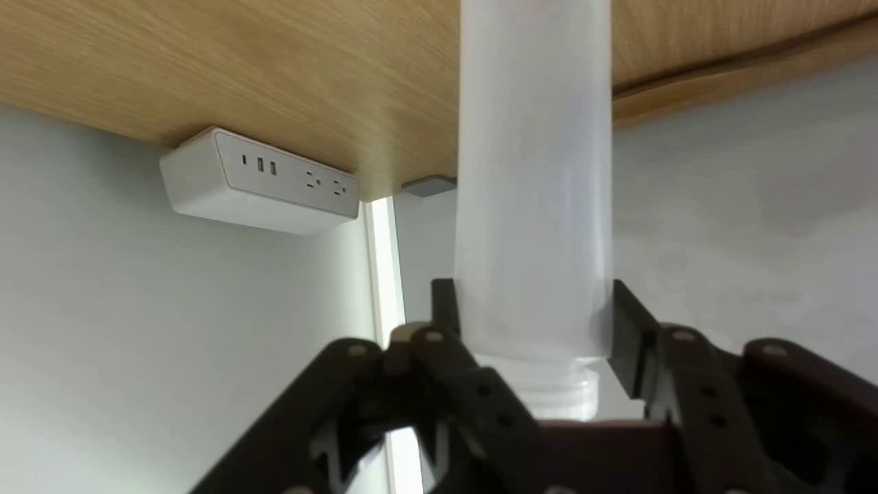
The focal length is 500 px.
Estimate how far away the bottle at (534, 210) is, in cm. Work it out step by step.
True size ≈ 4.6 cm
Edge pixels: (457, 210), (611, 210)
Size in pixels = 611 - 457 = 154 px
Depth = focal length * true size / size in pixels = 500 * 4.6 / 154 = 14.9 cm
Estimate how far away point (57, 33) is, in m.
0.29
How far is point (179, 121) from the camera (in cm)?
40.3
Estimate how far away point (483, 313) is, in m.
0.15
